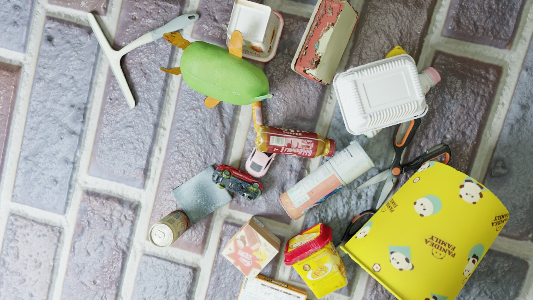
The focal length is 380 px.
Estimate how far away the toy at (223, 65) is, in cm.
80.9
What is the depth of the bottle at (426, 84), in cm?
82.6
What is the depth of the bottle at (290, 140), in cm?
84.1
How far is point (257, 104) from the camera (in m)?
0.865
